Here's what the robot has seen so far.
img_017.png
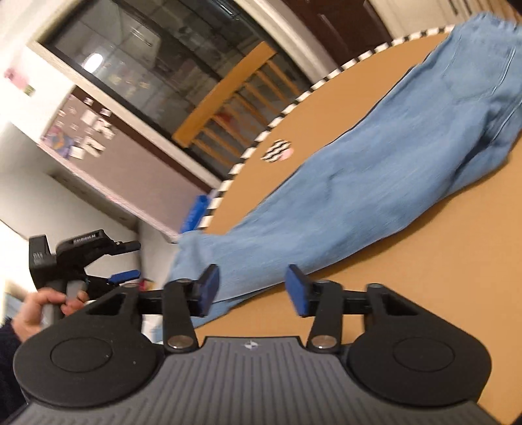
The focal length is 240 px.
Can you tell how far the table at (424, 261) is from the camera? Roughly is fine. 188mm.
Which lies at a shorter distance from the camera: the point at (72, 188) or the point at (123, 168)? The point at (123, 168).
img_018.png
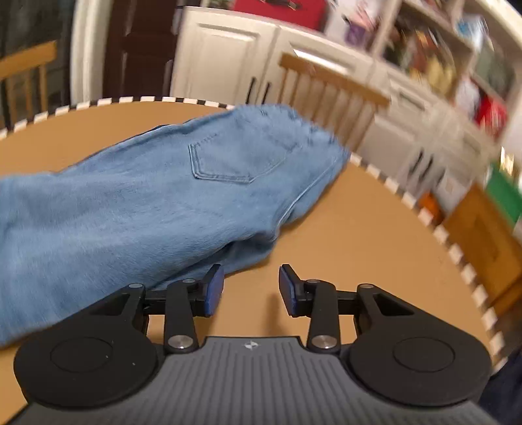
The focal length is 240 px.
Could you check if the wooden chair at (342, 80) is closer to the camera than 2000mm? Yes.
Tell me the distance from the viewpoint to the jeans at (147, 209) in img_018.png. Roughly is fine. 184mm.
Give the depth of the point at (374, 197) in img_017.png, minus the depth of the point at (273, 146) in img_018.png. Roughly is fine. -45mm.
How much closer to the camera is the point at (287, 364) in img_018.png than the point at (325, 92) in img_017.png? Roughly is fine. 412mm.
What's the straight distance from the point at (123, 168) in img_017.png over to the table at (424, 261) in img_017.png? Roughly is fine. 1752mm.
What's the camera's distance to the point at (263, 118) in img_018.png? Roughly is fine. 324mm.
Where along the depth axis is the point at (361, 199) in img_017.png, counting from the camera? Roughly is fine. 251mm.
